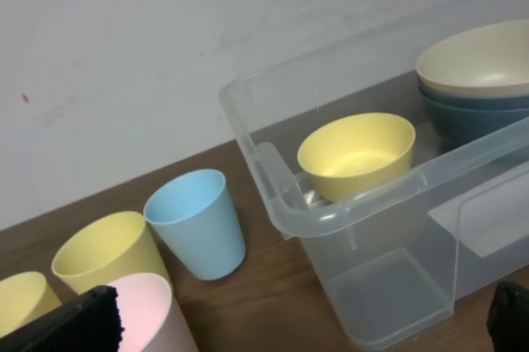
**Relative to the yellow cup near (354, 154), tell me if the blue-grey bowl near (528, 102) is right or left in the image.
A. right
B. left**
A.

**If the gripper moves 150 mm straight forward, do its fingertips overshoot the position level with the blue-grey bowl near (528, 102)?
A. Yes
B. No**
B.

**moving the gripper 200 mm forward: do the fingertips end up short of the yellow cup near (354, 154)?
A. No
B. Yes**
B.

